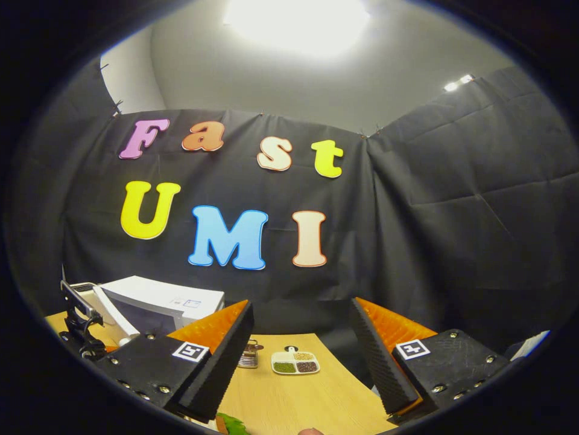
Query: What depth would a depth sensor at the camera report for the spot at (429,133)? A rough figure will do.
Result: 646 millimetres
Query: Depth of the spot at (214,141) from the viewer? A rough figure will do.
Result: 909 millimetres
Query: In this picture, how far from the camera is the spot at (266,144)? A rough figure will do.
Result: 985 millimetres
